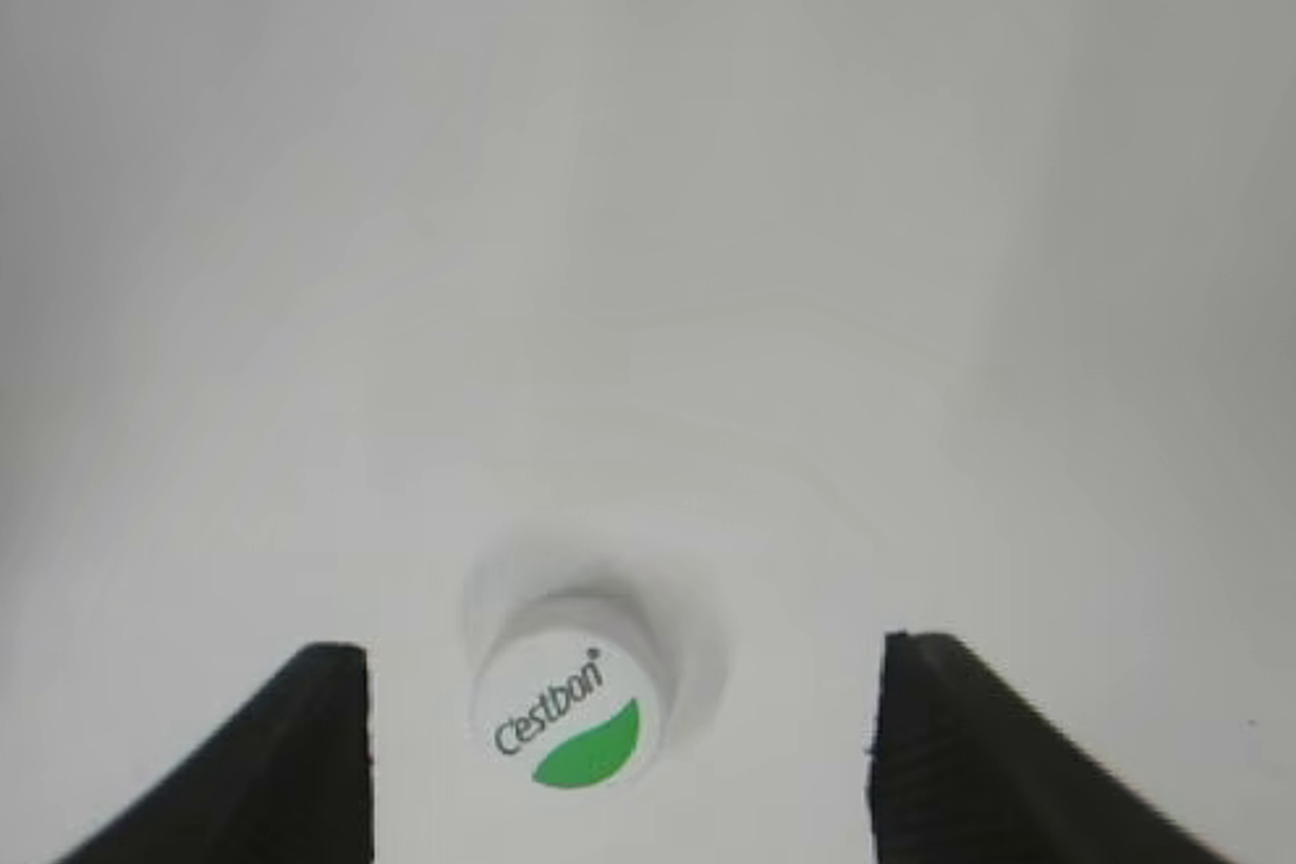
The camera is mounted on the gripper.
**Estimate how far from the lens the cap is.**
Roughly 20.0 centimetres from the viewpoint.

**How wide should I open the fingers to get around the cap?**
My estimate is 3.0 centimetres.

